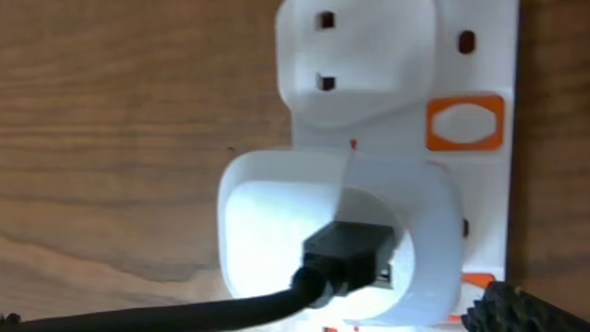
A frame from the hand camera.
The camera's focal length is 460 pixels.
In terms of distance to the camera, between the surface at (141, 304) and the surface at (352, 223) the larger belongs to the surface at (141, 304).
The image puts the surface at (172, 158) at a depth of two hundred two millimetres.
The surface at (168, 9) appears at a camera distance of one hundred ninety-two millimetres.
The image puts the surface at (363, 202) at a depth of one hundred nineteen millimetres.
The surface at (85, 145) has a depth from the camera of two hundred sixteen millimetres.
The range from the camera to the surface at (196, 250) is two hundred five millimetres.
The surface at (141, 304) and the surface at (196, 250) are forty-eight millimetres apart.
